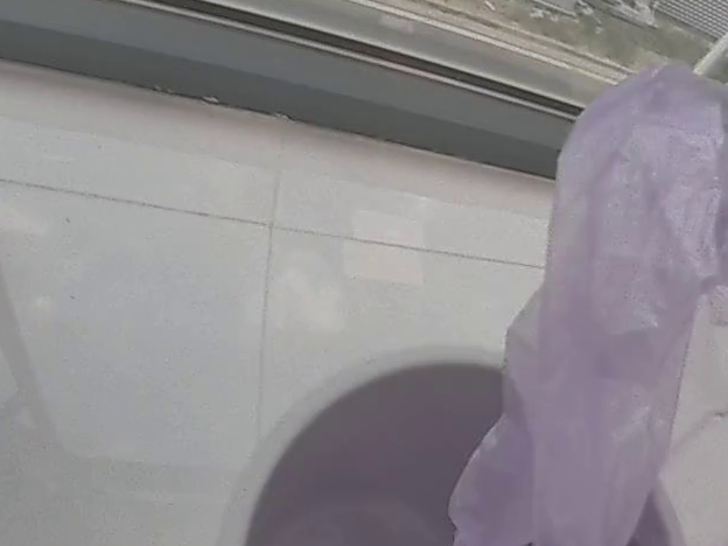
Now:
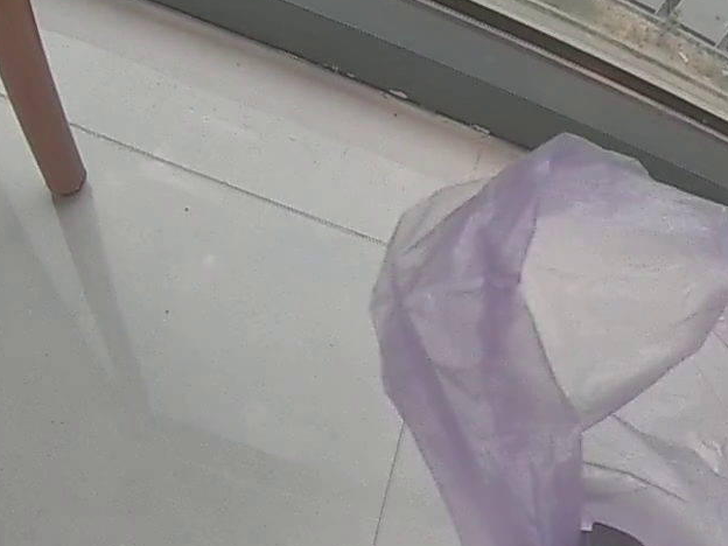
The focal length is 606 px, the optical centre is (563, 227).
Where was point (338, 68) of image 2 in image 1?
[162, 83]
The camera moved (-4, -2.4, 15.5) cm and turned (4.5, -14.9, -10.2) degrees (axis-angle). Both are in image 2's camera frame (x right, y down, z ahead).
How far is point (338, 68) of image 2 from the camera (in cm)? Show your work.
In image 1: (162, 83)
Lens distortion: too large to triangulate
Depth ≈ 46.6 cm
